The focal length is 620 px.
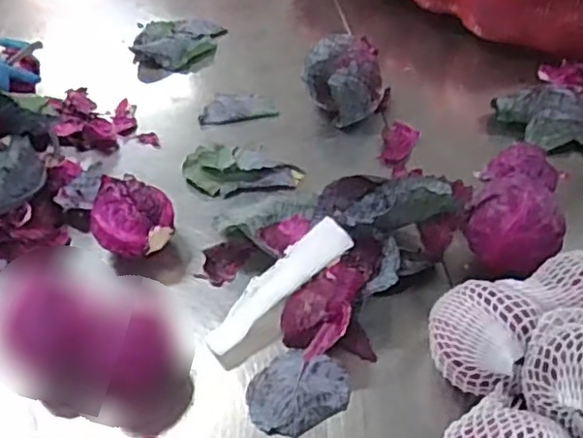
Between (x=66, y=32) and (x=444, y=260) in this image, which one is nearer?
(x=444, y=260)

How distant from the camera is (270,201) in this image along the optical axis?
90.5cm

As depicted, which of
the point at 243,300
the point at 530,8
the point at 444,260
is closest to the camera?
the point at 243,300

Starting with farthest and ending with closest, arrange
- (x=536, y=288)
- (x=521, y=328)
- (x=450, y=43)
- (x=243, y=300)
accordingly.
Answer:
1. (x=450, y=43)
2. (x=243, y=300)
3. (x=536, y=288)
4. (x=521, y=328)

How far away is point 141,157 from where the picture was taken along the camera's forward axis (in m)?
1.03

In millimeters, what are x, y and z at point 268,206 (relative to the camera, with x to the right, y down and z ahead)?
(-33, -17, 890)

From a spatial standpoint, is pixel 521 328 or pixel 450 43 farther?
pixel 450 43

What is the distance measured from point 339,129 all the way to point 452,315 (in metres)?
0.49

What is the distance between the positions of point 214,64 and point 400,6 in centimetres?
43.6

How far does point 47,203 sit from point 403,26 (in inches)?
31.69

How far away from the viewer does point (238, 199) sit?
3.044ft

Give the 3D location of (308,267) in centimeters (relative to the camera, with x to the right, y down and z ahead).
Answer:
(2.1, 6.1, 76.6)

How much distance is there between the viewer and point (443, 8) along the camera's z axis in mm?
1240

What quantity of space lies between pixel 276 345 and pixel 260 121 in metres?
0.47

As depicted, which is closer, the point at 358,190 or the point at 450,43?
the point at 358,190

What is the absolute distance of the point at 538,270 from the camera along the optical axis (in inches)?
28.08

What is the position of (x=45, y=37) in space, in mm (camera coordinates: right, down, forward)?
(-529, -390, 1322)

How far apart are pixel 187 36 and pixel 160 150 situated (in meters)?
0.36

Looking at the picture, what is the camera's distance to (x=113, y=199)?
0.80 m

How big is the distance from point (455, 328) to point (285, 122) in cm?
55.3

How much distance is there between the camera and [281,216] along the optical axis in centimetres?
86.8

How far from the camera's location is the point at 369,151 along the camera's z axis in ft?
3.32

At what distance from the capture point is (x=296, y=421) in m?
0.66
